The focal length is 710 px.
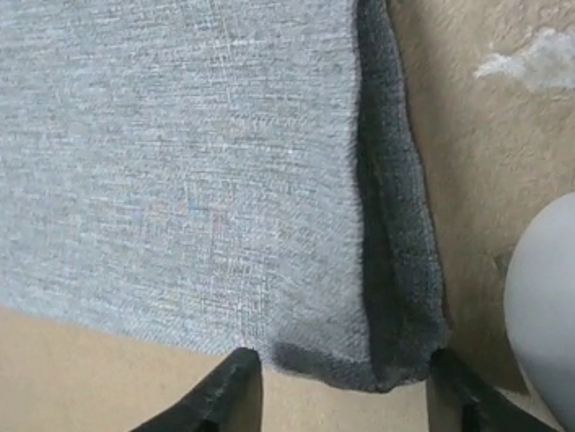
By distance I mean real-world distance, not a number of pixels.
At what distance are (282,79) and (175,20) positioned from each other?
28mm

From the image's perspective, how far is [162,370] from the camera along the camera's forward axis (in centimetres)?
22.3

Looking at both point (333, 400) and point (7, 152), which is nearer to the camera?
point (333, 400)

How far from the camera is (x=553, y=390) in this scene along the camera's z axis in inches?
4.56

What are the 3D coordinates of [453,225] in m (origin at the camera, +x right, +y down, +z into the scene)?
(0.031, 0.002, 0.131)

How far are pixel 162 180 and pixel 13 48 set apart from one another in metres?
0.053

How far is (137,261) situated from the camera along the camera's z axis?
0.191 metres

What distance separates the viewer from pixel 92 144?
0.603 feet

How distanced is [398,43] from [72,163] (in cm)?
10.4

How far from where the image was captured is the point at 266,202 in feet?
0.497

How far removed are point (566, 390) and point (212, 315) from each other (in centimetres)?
9.2

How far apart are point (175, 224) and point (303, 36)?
0.213 ft

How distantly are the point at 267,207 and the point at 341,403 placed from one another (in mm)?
57

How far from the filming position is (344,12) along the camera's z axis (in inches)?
4.72

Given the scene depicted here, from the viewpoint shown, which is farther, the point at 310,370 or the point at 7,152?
the point at 7,152

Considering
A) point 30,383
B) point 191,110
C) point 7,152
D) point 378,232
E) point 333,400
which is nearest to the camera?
point 378,232

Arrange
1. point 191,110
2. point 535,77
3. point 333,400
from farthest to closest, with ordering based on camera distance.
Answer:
point 333,400 → point 191,110 → point 535,77

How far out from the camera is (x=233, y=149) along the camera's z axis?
15.2 centimetres

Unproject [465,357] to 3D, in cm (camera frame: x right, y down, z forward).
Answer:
(3.7, 3.0, 14.3)

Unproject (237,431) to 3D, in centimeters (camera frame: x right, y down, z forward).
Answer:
(-0.8, 3.4, 11.0)

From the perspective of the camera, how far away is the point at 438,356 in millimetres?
131

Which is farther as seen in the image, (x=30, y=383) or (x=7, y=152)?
(x=30, y=383)

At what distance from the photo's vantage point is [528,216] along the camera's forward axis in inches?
4.74
